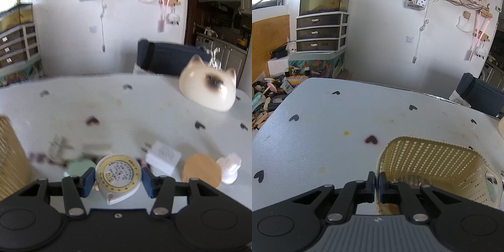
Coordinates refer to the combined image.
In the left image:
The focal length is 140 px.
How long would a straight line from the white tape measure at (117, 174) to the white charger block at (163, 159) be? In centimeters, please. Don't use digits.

ten centimetres

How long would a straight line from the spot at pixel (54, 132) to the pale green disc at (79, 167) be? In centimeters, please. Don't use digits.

eleven centimetres

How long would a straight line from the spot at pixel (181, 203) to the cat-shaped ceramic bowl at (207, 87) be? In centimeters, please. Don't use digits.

twenty-eight centimetres

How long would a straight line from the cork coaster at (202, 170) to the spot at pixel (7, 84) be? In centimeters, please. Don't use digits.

one hundred twenty-one centimetres

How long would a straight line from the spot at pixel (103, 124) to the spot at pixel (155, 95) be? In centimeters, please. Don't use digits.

seventeen centimetres

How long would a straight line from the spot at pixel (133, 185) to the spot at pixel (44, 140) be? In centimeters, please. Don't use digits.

twenty-one centimetres

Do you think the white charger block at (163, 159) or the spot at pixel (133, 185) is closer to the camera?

the spot at pixel (133, 185)

